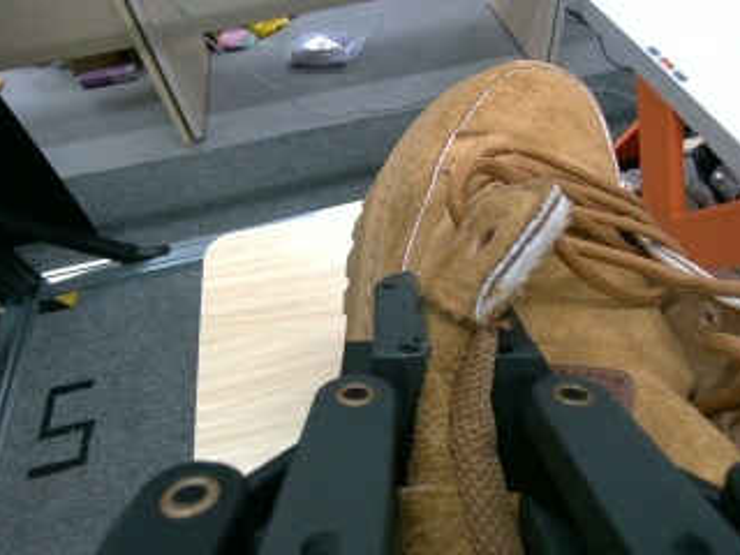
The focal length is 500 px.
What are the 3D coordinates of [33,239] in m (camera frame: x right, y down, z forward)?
(-0.804, -0.091, 1.232)

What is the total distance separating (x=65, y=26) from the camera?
1394 millimetres

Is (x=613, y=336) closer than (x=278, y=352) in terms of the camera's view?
Yes

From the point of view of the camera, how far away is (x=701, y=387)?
161mm

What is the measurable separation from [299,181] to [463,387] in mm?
1479

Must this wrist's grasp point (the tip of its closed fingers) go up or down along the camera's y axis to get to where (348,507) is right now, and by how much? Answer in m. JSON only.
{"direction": "down", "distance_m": 0.016}

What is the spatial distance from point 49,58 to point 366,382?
177.3 cm

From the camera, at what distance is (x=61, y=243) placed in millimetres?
1264

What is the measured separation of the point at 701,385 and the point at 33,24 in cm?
173.7

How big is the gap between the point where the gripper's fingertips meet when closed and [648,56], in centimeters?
23.9

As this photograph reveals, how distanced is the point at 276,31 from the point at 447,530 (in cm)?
235.4

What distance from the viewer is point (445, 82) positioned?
1762mm

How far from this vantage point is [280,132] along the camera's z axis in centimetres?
167.7

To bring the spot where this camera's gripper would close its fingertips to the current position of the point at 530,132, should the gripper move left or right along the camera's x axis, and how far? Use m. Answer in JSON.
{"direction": "right", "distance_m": 0.045}

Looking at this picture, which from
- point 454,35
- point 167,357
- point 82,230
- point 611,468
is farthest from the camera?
point 454,35

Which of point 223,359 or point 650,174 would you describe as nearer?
point 650,174

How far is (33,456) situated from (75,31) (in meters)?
1.109

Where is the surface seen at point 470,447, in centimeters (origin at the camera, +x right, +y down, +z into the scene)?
(1.5, 2.6, 7.5)

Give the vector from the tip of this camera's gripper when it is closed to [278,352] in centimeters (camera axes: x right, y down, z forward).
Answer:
(-8.3, 4.9, 26.9)

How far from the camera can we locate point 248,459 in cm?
33.5

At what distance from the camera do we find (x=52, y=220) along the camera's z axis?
4.094ft

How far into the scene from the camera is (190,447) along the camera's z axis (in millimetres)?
1054

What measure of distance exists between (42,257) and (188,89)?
2.228ft

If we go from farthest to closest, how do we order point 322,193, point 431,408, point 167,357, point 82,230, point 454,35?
point 454,35 → point 322,193 → point 82,230 → point 167,357 → point 431,408

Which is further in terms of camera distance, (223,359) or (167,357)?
(167,357)

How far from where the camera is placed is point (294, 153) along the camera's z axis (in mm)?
1597

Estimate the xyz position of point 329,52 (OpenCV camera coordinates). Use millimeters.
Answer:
(-151, -855, 1908)
